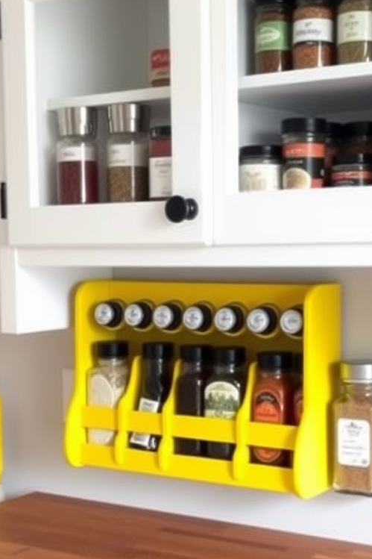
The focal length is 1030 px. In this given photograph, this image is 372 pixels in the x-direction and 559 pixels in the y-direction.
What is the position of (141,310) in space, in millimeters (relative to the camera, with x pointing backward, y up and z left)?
(-1874, -57, 81)

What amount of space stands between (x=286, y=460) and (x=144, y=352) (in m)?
0.35

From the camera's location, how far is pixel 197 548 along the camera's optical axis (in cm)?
173

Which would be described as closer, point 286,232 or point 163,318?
point 286,232

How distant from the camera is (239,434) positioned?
1.68 metres

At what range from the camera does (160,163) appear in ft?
5.27

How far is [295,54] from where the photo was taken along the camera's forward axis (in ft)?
4.97

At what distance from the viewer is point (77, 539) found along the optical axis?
1.79 m

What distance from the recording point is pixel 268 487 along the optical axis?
1.66 meters

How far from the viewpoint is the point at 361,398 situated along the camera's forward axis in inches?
65.2

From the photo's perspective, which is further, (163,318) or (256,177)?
(163,318)

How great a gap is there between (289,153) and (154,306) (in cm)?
48

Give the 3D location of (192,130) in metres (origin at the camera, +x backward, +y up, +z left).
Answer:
(-1.53, 0.22, -0.01)

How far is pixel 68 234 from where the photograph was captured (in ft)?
5.48

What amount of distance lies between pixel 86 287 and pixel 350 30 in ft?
2.30

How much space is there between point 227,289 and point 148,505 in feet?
1.56

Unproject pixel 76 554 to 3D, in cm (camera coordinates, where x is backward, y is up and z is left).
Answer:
(-171, -46, 18)

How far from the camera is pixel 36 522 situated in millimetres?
1900

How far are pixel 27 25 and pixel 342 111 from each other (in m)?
0.53

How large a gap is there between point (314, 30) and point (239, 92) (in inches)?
5.4

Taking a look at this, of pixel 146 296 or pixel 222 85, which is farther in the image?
pixel 146 296
